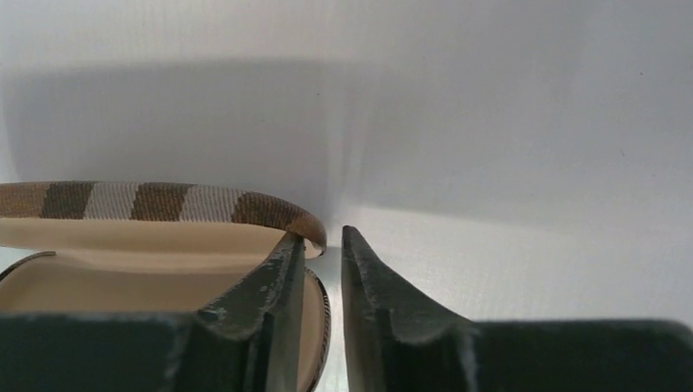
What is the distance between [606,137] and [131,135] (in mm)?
180

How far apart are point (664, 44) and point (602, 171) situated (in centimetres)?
4.2

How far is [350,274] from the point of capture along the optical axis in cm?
10.2

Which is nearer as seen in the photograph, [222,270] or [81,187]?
[81,187]

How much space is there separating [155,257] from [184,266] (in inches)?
0.48

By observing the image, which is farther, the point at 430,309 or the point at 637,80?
the point at 637,80

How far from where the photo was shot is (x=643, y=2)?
0.423 ft

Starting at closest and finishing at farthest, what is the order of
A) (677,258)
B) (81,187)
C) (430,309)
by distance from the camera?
1. (430,309)
2. (81,187)
3. (677,258)

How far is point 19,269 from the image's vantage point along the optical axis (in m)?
0.176

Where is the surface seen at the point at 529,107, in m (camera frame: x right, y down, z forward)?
(0.061, -0.030, 0.143)

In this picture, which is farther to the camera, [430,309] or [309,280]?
[309,280]

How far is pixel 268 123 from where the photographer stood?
161mm

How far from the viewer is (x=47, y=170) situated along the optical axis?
7.32 inches

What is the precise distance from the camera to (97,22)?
161 mm

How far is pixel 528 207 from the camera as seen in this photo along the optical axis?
15.3cm

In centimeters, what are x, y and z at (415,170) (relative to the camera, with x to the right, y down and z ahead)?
(2.5, -1.0, 15.6)

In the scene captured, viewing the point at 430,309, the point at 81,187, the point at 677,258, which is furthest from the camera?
the point at 677,258

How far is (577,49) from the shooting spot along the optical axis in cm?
13.6

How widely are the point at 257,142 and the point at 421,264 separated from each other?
0.080 metres

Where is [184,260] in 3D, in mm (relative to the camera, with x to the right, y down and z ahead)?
(-67, 27, 172)

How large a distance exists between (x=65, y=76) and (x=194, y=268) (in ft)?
0.321

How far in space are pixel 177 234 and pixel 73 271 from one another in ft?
0.203

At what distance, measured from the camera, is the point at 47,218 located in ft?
0.411
